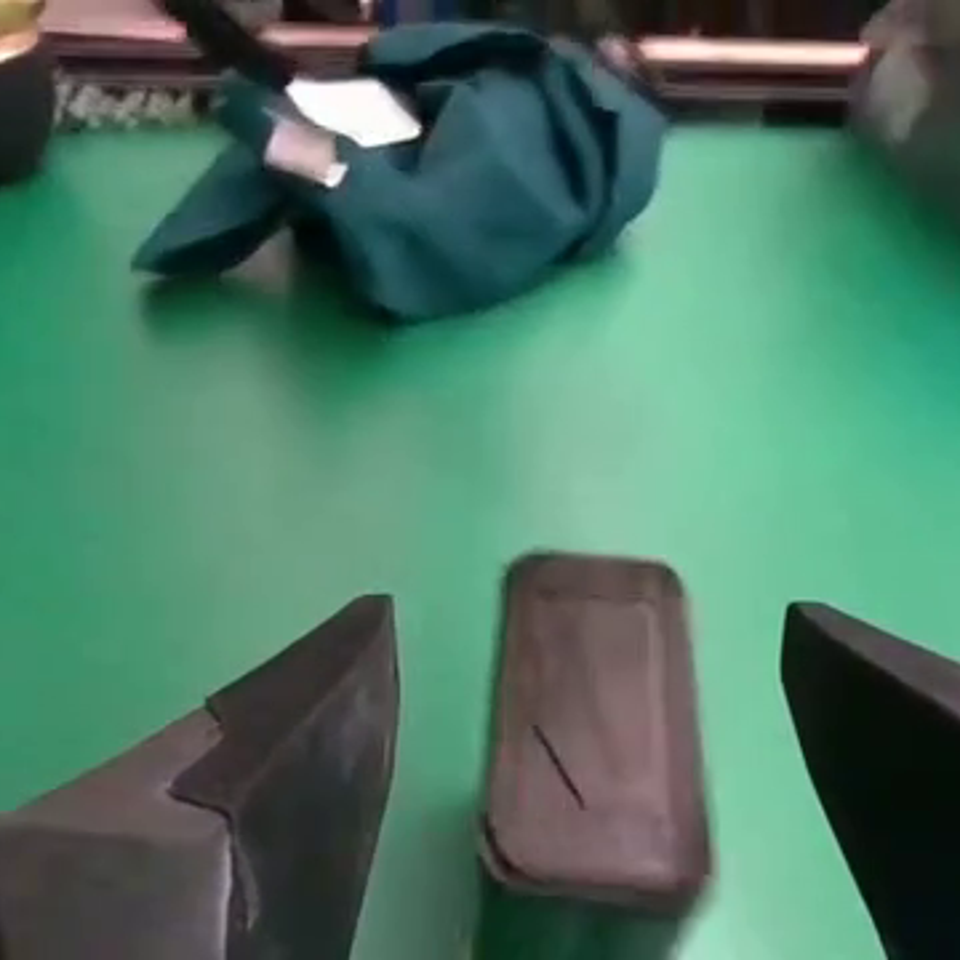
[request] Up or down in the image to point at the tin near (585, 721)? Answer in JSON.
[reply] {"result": "down"}
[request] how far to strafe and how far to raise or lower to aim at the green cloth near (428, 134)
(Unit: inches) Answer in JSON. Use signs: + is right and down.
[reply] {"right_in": -2.0, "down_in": -2.6}
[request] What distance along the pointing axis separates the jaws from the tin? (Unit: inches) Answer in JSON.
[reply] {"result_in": 0.4}
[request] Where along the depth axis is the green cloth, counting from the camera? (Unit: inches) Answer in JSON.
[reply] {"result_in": 14.8}
